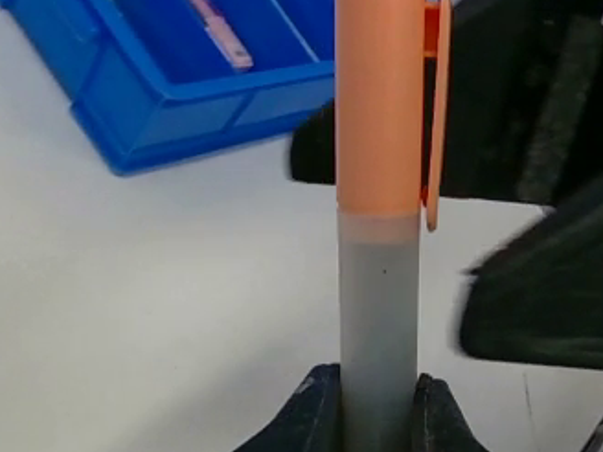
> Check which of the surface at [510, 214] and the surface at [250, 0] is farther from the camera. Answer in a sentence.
The farther one is the surface at [510, 214].
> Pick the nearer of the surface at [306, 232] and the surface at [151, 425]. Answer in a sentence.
Pretty sure it's the surface at [151, 425].
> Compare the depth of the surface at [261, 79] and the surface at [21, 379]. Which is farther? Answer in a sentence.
The surface at [261, 79] is further.
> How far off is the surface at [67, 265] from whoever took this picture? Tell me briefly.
Estimated at 43.1cm.
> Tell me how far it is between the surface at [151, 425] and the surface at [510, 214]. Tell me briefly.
~47.2cm
